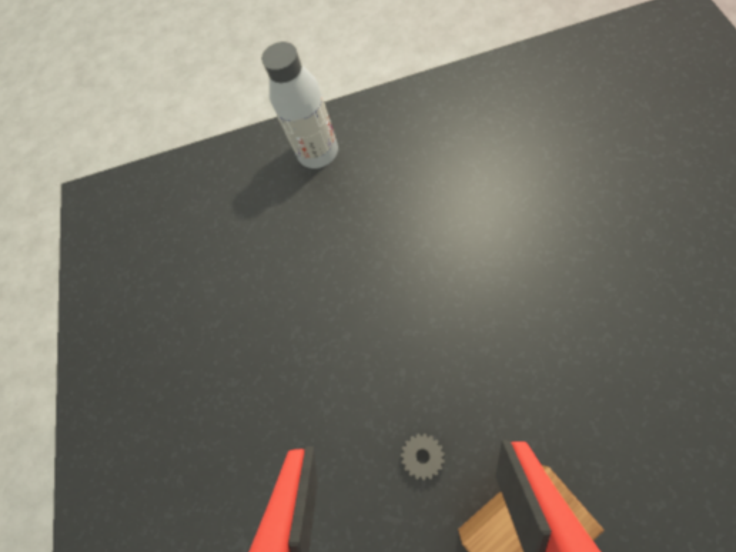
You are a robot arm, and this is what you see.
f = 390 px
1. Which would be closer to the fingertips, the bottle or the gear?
gear
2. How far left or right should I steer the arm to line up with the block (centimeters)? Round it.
right by 7
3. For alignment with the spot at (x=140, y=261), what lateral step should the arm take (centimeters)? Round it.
left by 24
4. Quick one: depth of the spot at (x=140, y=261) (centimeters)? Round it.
40
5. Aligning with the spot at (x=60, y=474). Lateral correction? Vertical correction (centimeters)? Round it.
left by 28, down by 20
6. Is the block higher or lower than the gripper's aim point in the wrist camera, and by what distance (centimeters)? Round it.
down by 16
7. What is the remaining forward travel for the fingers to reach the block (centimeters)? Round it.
7
